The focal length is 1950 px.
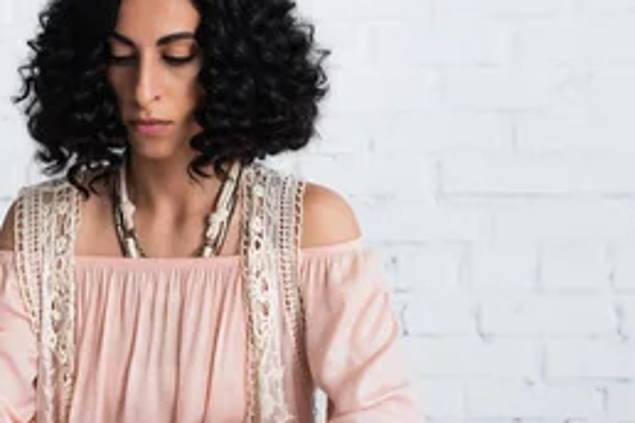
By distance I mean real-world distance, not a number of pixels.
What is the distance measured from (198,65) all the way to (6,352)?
43 centimetres

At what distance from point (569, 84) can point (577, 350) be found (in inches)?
18.5

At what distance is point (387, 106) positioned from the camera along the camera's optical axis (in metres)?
3.50

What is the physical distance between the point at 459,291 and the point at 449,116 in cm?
31

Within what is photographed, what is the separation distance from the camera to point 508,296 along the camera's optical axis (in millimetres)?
3503

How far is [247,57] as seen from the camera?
2419 mm

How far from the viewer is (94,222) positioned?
2.48m

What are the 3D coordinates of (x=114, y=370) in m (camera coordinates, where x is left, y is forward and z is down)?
(0.25, 2.41, 0.20)

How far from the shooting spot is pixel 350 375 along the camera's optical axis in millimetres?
2331

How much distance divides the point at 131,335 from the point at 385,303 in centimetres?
31

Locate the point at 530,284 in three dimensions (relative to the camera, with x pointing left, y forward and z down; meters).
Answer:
(-0.38, 3.50, 0.13)

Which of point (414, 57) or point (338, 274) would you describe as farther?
point (414, 57)

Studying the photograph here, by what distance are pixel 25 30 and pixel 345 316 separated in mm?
1396

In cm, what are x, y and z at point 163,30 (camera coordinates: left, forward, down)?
(19, 238, -22)

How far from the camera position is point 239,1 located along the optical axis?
7.98 feet

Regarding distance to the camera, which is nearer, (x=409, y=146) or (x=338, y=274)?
(x=338, y=274)

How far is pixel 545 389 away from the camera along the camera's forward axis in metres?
3.51

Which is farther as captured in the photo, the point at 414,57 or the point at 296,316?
the point at 414,57

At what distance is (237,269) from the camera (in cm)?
241

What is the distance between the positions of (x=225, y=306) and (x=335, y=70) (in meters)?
1.17

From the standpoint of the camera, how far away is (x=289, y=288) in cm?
240
